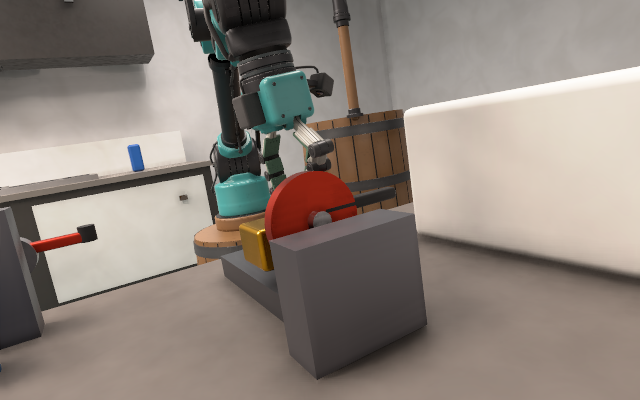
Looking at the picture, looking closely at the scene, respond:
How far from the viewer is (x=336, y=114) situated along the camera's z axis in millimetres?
4990

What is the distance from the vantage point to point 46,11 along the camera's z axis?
9.986 feet

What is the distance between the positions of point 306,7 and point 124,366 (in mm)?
4906

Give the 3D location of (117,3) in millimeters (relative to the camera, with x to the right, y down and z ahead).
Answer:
(-1656, -1607, 3276)

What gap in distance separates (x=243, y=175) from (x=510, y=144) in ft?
2.732

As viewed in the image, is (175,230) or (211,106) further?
(211,106)

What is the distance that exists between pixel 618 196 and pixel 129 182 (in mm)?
3094

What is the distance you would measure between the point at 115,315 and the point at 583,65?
12.942ft

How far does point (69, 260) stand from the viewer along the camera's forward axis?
2818mm

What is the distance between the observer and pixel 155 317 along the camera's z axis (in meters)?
0.526

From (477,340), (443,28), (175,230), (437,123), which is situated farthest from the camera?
(443,28)

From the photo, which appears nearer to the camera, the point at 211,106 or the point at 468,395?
the point at 468,395

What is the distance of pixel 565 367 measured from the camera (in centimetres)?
30.8

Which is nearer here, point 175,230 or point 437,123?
point 437,123

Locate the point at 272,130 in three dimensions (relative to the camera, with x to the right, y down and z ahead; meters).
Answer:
(-0.054, -0.079, 0.453)

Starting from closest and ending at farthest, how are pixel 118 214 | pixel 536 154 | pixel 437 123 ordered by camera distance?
pixel 536 154 → pixel 437 123 → pixel 118 214

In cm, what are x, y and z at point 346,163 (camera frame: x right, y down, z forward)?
(8.2, -11.3, 124.4)

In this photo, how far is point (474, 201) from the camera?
1.884ft

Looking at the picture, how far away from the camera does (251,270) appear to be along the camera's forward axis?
0.548m

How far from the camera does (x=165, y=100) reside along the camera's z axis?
397.9cm

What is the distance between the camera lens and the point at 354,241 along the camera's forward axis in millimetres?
350

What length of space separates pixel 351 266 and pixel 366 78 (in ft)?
16.826

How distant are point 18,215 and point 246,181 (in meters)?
2.316
